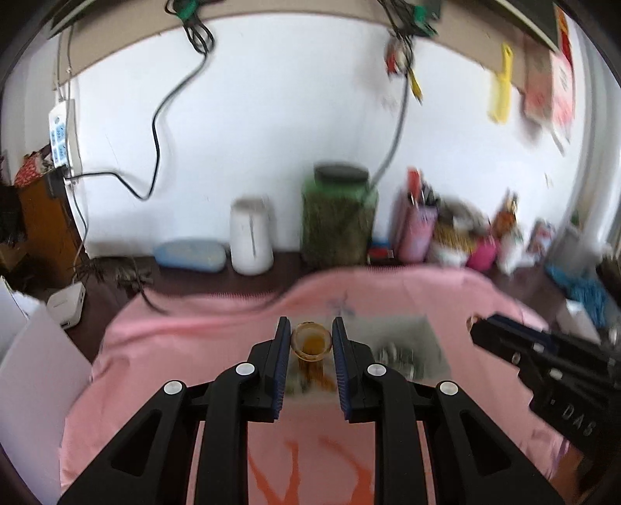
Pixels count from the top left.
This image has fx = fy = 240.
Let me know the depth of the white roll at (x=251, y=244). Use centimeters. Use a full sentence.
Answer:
From where the picture was taken, the white roll at (x=251, y=244) is about 36.8 centimeters away.
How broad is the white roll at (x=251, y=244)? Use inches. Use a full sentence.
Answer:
The white roll at (x=251, y=244) is roughly 2.6 inches across.
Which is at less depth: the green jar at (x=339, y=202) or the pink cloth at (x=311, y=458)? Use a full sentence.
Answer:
Between the green jar at (x=339, y=202) and the pink cloth at (x=311, y=458), the one closer to the camera is the pink cloth.
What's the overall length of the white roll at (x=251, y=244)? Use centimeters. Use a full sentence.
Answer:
Physically, the white roll at (x=251, y=244) is about 12.8 centimeters in length.
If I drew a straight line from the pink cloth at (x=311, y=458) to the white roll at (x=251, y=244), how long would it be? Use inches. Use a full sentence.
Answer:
The pink cloth at (x=311, y=458) and the white roll at (x=251, y=244) are 12.1 inches apart.
